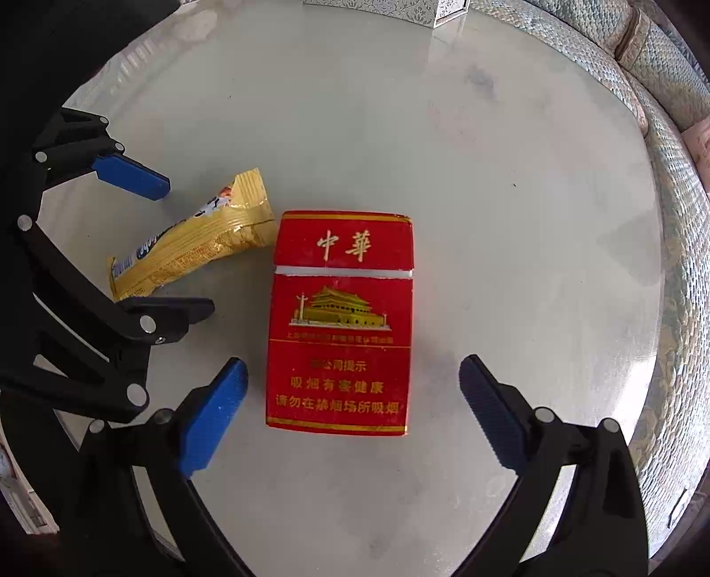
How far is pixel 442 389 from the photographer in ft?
0.386

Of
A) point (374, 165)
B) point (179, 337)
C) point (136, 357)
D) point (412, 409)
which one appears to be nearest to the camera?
point (136, 357)

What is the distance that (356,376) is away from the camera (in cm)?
9.7

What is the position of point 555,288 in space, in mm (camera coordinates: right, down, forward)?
(114, 2, 126)

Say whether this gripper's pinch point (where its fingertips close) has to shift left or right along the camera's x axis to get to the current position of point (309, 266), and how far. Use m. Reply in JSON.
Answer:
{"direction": "left", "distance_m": 0.019}

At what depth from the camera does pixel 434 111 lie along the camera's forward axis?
152 millimetres

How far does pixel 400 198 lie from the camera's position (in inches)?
5.41

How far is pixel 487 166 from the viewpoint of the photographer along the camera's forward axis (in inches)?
5.59

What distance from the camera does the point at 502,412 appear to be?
0.074 m

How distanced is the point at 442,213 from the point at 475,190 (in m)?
0.028

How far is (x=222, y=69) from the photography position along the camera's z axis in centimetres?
17.3

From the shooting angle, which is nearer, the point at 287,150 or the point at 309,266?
the point at 309,266

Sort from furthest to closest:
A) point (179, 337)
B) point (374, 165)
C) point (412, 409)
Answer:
point (374, 165), point (412, 409), point (179, 337)

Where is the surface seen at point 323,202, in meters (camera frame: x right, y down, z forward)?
(-0.017, -0.043, 0.138)

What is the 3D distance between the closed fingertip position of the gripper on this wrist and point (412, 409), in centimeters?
3.6

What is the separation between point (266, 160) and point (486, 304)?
5.79 inches

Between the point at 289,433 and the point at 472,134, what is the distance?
204mm

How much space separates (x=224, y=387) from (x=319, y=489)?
0.074 meters

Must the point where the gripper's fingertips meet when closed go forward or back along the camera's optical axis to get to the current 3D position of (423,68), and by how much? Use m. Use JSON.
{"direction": "forward", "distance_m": 0.034}

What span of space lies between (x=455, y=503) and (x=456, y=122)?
0.230m

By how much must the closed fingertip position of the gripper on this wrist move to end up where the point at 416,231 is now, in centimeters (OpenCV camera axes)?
(2.9, -6.4, 0.4)

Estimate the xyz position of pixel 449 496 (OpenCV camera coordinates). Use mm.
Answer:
(49, 111, 105)

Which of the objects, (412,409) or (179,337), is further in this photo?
(412,409)

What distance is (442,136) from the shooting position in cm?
14.7

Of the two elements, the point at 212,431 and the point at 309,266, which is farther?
the point at 309,266

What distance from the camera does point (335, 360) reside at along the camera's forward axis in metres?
0.099
